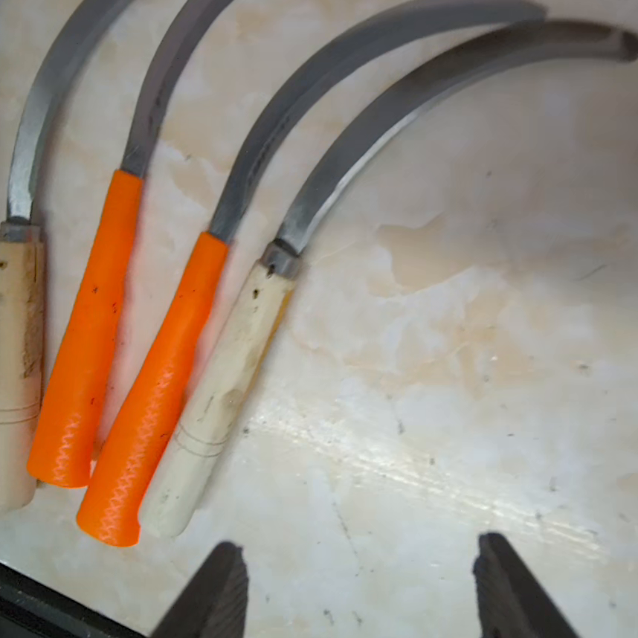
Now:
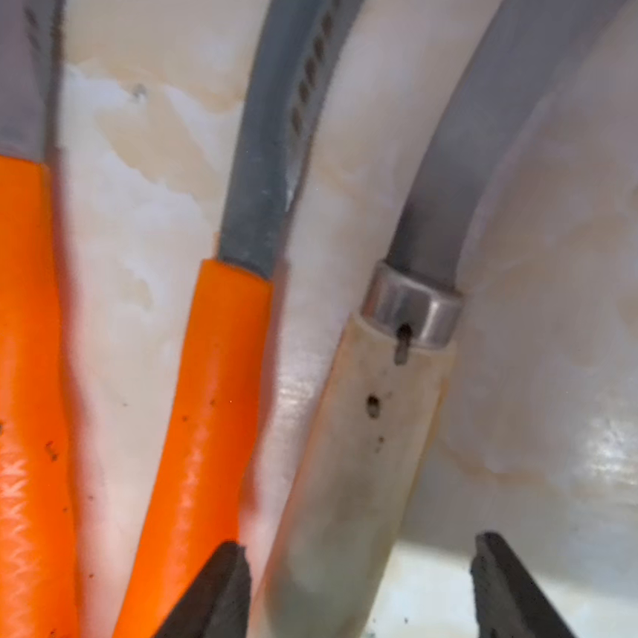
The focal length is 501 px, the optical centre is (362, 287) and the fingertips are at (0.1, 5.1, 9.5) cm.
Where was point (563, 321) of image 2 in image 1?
[344, 282]
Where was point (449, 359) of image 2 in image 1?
[292, 284]
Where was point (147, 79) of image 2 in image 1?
[193, 153]
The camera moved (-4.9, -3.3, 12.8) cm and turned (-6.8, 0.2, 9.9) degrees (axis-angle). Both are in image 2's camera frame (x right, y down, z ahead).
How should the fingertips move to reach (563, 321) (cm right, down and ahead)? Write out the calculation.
In image 1: (344, 282)
Lens distortion: small
Corrected for the turn = (344, 282) rotated by (6.8, -0.2, -9.9) degrees = (336, 226)
Parallax in x = 336 - 563 = -227 px
Pixels from centre = 336 - 362 = -26 px
Depth = (focal length * move right - pixels from centre * move ahead) / parallax = (501 * (-4.9) - (-26) * 12.8) / (-227) = (-2454.9 - (-332.8)) / (-227) = -2122.1 / (-227) = 9.3 cm
Right of the camera = (x - centre x) * depth / focal length = (563 - 362) * 9.3 / 501 = 3.7 cm
Down from the camera = (y - centre y) * depth / focal length = (321 - 287) * 9.3 / 501 = 0.6 cm
Offset = (right, down, depth) - fingertips = (3.7, 0.6, 9.3) - (0.1, 5.1, 9.5) = (3.6, -4.5, -0.2) cm
Would closing now pinch that exact spot? no
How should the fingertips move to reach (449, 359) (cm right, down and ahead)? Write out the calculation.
In image 1: (292, 284)
Lens distortion: small
Corrected for the turn = (292, 284) rotated by (6.8, -0.2, -9.9) degrees = (285, 237)
Parallax in x = 285 - 449 = -164 px
Pixels from centre = 285 - 362 = -77 px
Depth = (focal length * move right - pixels from centre * move ahead) / parallax = (501 * (-4.9) - (-77) * 12.8) / (-164) = (-2454.9 - (-985.6)) / (-164) = -1469.3 / (-164) = 9.0 cm
Right of the camera = (x - centre x) * depth / focal length = (449 - 362) * 9.0 / 501 = 1.6 cm
Down from the camera = (y - centre y) * depth / focal length = (359 - 287) * 9.0 / 501 = 1.3 cm
Offset = (right, down, depth) - fingertips = (1.6, 1.3, 9.0) - (0.1, 5.1, 9.5) = (1.5, -3.8, -0.5) cm
Would closing now pinch that exact spot? no
